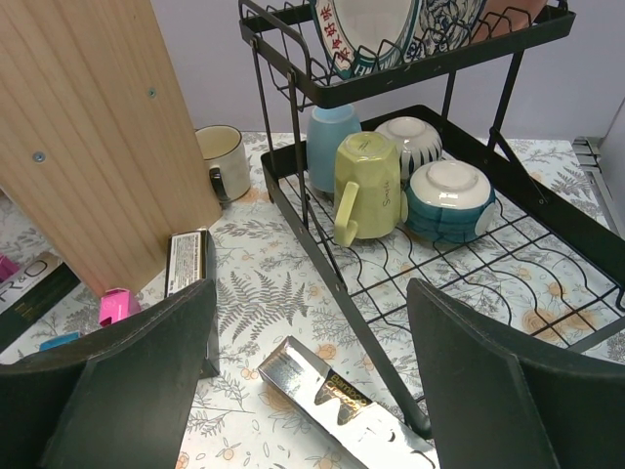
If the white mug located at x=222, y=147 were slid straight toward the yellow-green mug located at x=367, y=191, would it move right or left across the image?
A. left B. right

B

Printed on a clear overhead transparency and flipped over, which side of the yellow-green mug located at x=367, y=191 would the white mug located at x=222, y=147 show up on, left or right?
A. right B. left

A

